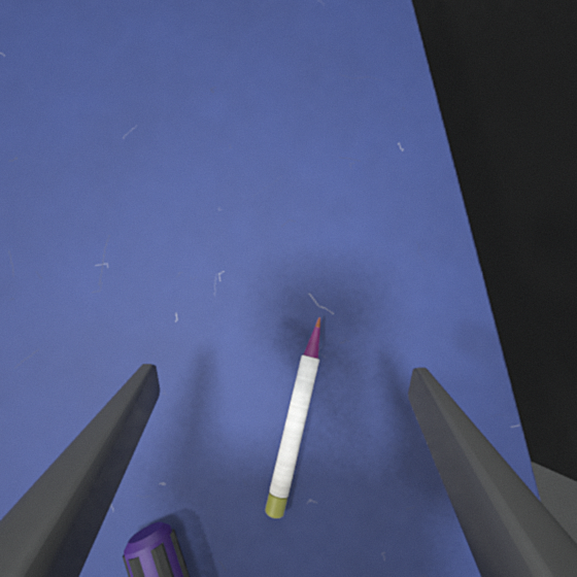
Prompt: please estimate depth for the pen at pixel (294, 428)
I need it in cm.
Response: Approx. 19.4 cm.

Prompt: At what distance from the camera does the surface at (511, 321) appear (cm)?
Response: Approx. 69.2 cm.

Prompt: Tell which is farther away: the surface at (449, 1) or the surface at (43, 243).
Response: The surface at (449, 1).

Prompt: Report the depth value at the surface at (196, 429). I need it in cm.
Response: Approx. 20.0 cm.

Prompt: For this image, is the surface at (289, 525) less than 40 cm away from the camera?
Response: Yes.

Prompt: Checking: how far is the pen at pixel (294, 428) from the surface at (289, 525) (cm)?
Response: Approx. 5.2 cm.

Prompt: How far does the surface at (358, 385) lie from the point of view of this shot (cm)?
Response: Approx. 20.8 cm.

